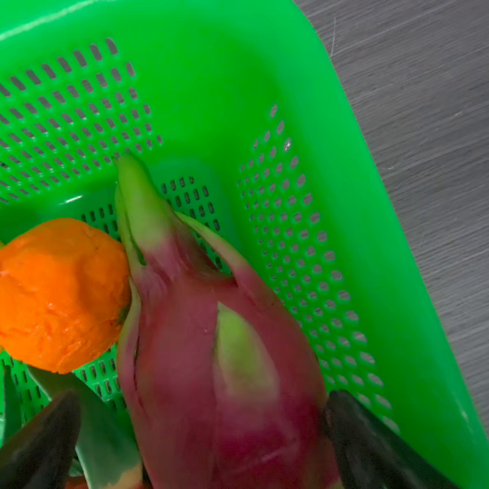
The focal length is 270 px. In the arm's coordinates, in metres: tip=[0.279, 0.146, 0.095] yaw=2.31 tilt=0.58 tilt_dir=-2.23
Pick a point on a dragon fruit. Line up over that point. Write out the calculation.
Dragon fruit: pixel (219, 374)
Where the gripper would land: (214, 402)
Gap right in the picture ≈ 0.002 m
Gap up in the picture ≈ 0.011 m
Picture right, in the arm's axes = (cos(yaw), sin(yaw)) = (cos(2.31), sin(2.31)) = (-0.674, 0.739)
Picture up, in the arm's axes = (-sin(yaw), cos(yaw)) = (-0.739, -0.674)
Move = gap right × picture right + gap up × picture up = 0.002 × (-0.674, 0.739) + 0.011 × (-0.739, -0.674) = (-0.009, -0.006) m
New position = tip + move = (0.279, 0.146) + (-0.009, -0.006) = (0.270, 0.140) m
Distance to move = √((-0.009)² + (-0.006)²) = 0.011 m
Lined up before the move (within 0.02 m)? 0.011 < 0.02, so yes
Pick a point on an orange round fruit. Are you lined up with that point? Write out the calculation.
Orange round fruit: pixel (56, 277)
Where the gripper would land: (214, 402)
Gap right in the picture ≈ -0.073 m
Gap up in the picture ≈ 0.040 m
Picture right, in the arm's axes = (cos(yaw), sin(yaw)) = (cos(2.31), sin(2.31)) = (-0.674, 0.739)
Picture up, in the arm's axes = (-sin(yaw), cos(yaw)) = (-0.739, -0.674)
Move = gap right × picture right + gap up × picture up = -0.073 × (-0.674, 0.739) + 0.040 × (-0.739, -0.674) = (0.020, -0.081) m
New position = tip + move = (0.279, 0.146) + (0.020, -0.081) = (0.299, 0.065) m
Distance to move = √(0.020² + (-0.081)²) = 0.083 m
Lined up (within 0.02 m)? 0.083 ≥ 0.02, so no
